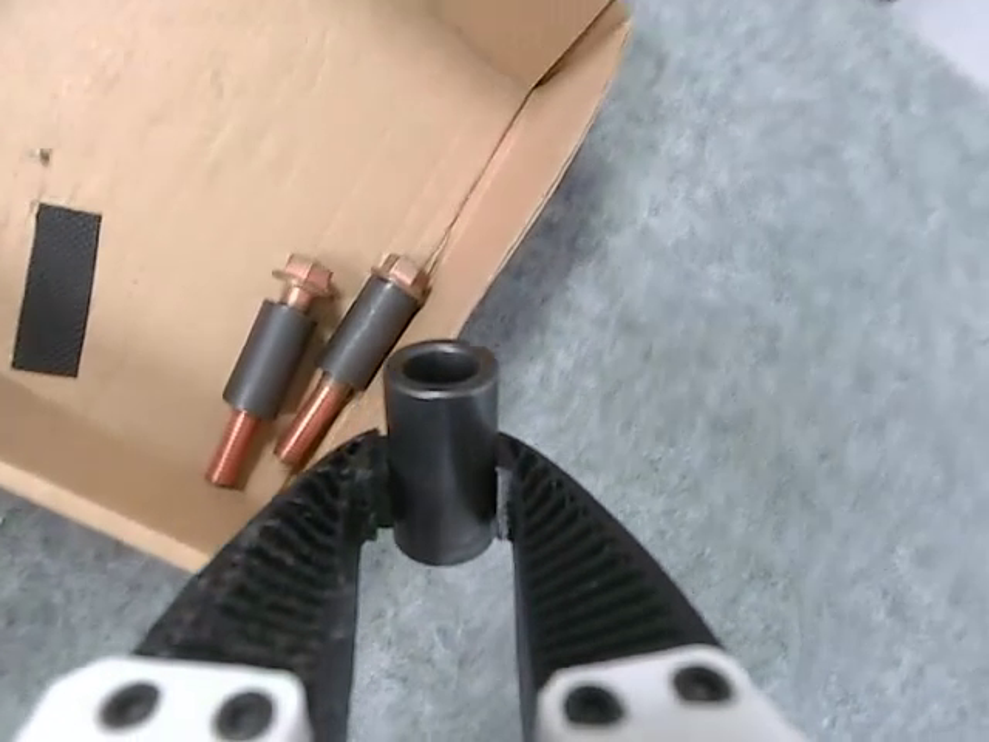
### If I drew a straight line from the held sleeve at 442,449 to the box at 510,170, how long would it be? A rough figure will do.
0.13m

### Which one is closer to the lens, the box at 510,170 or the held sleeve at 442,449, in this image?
The held sleeve

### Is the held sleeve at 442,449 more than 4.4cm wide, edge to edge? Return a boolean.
False

